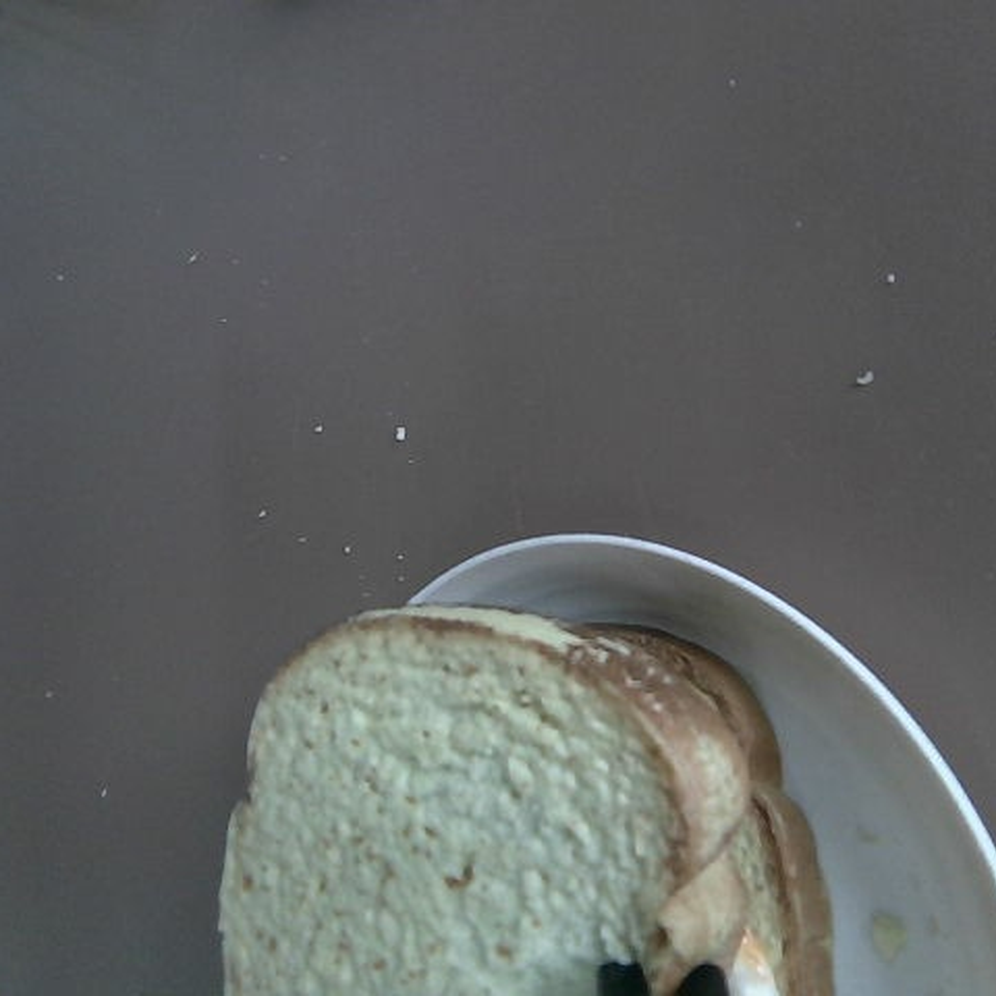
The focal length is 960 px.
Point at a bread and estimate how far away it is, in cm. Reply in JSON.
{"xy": [499, 804], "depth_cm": 14.9}
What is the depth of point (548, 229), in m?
0.273
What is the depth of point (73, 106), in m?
0.449
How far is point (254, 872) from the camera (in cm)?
17.1
